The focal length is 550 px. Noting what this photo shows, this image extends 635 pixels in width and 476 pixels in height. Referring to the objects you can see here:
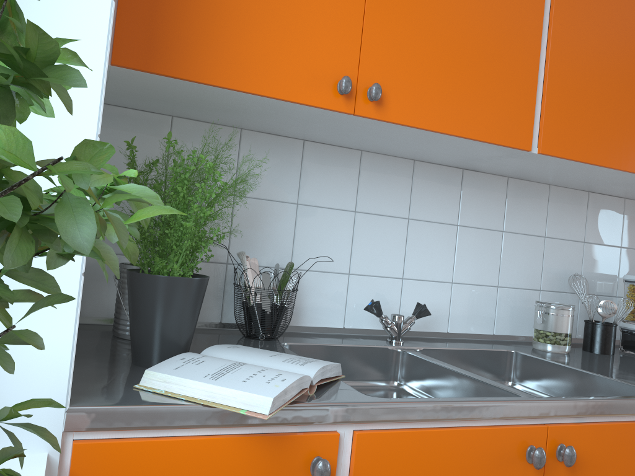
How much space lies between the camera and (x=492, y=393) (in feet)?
3.83

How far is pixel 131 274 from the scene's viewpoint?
0.97 metres

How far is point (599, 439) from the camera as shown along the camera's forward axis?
1094mm

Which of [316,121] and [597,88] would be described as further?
[597,88]

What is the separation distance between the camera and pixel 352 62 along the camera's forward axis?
1.23m

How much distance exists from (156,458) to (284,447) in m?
0.19

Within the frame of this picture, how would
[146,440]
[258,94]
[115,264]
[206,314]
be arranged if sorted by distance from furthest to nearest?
[206,314], [258,94], [146,440], [115,264]

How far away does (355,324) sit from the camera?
164 cm

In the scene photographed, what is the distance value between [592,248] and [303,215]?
3.75ft

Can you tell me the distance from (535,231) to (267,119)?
1.08 metres

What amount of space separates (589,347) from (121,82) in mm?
1595

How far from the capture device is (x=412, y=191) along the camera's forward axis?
171 centimetres

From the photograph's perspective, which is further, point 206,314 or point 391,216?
point 391,216

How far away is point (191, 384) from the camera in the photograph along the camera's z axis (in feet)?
2.71

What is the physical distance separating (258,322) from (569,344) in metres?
0.98

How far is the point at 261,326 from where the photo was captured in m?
1.43

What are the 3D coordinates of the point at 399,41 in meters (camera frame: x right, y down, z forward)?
(0.23, -0.44, 1.27)

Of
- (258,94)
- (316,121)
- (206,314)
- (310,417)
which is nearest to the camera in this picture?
(310,417)

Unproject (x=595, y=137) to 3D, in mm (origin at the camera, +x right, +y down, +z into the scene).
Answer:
(805, -259, 1506)

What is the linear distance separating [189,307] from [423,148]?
2.78ft

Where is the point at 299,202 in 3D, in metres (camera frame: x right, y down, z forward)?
(0.00, -0.08, 1.57)

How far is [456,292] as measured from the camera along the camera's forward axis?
1.78 meters

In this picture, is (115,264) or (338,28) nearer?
(115,264)
